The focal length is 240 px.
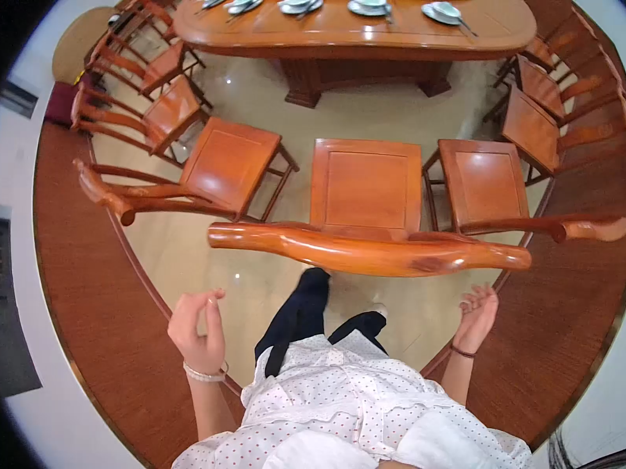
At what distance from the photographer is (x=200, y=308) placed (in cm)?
21.9

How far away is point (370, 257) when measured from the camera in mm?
300

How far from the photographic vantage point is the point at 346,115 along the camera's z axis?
1.447 m

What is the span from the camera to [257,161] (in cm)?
94.3

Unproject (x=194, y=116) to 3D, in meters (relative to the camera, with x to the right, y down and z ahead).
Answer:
(-0.676, -0.650, 1.098)

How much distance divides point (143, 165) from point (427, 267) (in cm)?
219.8

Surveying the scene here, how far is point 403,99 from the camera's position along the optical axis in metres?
1.317

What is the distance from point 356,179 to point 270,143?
15.78 inches

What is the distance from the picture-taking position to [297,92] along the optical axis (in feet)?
4.198

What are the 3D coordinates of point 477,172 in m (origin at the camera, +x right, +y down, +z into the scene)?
(0.674, -0.266, 0.802)

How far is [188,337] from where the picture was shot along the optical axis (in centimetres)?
20.6

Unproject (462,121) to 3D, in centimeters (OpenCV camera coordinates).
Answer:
(100.3, -79.8, 128.5)

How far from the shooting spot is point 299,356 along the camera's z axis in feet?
1.321

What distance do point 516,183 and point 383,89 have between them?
1.026m

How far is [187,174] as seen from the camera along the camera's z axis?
100.8cm

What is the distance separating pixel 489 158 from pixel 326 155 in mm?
708
